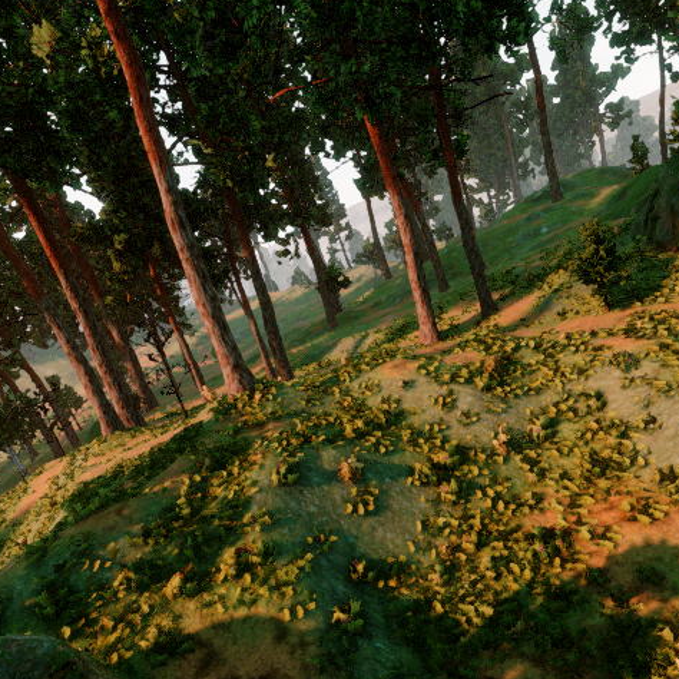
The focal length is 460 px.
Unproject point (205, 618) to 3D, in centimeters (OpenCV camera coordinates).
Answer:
(-252, 527, 851)

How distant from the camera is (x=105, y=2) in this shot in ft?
45.1

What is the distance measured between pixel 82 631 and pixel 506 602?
8069mm

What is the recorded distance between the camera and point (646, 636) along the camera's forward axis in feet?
22.2

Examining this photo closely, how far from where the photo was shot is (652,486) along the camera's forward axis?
31.1 ft

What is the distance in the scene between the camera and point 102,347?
29453mm

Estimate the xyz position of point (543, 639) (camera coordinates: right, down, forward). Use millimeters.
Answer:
(3473, 5105, 7420)

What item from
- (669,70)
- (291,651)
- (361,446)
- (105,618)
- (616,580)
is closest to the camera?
(291,651)

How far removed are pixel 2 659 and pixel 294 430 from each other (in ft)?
27.3

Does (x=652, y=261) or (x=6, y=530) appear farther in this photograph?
(x=6, y=530)

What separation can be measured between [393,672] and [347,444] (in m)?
5.88

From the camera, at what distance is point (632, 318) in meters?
16.0

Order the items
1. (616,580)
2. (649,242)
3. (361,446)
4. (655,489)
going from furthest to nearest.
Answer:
(649,242)
(361,446)
(655,489)
(616,580)

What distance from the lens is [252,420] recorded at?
1384 cm

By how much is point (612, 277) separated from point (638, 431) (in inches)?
438

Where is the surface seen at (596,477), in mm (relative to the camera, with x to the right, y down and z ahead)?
(6101, 3286, 10482)

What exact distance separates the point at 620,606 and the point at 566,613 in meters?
0.90

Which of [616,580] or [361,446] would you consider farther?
[361,446]

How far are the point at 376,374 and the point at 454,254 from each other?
120 feet

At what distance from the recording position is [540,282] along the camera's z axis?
2503 centimetres

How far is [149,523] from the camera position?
10.8 metres

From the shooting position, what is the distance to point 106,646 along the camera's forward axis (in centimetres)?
820

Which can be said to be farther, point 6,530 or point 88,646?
point 6,530
